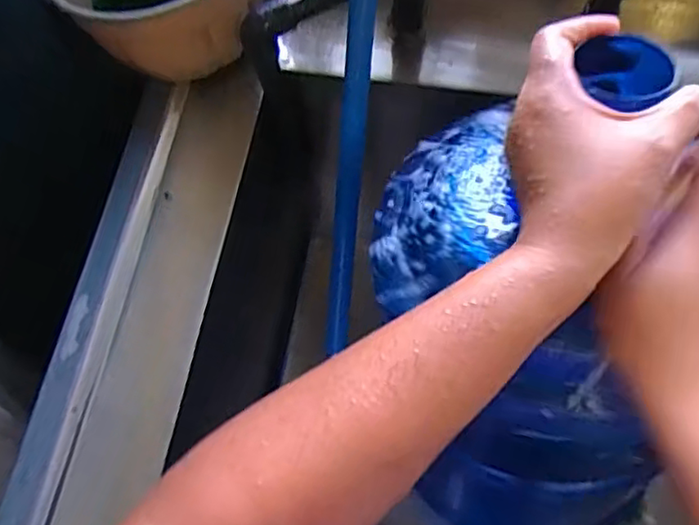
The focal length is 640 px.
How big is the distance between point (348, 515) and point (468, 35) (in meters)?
0.53

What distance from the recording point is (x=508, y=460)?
515 mm

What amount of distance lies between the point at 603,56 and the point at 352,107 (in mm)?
213

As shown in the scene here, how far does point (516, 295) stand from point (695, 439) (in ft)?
0.31

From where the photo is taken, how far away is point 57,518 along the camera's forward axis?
43.5 cm

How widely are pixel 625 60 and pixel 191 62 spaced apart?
1.032 feet

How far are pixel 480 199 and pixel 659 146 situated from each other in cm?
12.4

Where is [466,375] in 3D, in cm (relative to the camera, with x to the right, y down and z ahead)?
(5.1, 4.9, 28.6)

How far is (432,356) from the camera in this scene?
0.921 ft

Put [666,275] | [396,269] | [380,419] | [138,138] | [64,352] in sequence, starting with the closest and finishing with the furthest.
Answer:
1. [380,419]
2. [666,275]
3. [396,269]
4. [64,352]
5. [138,138]

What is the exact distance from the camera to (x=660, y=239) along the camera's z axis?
0.31 metres

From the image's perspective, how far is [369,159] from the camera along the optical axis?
64.1 centimetres

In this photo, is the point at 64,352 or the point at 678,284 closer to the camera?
the point at 678,284

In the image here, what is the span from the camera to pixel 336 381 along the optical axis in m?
0.29

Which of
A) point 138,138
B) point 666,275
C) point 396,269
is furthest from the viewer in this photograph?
point 138,138

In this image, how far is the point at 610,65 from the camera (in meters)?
0.32

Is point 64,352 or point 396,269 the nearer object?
point 396,269

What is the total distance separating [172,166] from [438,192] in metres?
0.23

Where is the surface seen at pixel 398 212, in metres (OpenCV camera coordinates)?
(0.033, -0.034, 0.429)

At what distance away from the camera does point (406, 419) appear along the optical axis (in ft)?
0.91

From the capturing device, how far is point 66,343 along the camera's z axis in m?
0.46

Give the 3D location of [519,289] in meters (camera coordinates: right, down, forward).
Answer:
(0.075, 0.012, 0.286)

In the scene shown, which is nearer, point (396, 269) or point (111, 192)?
point (396, 269)
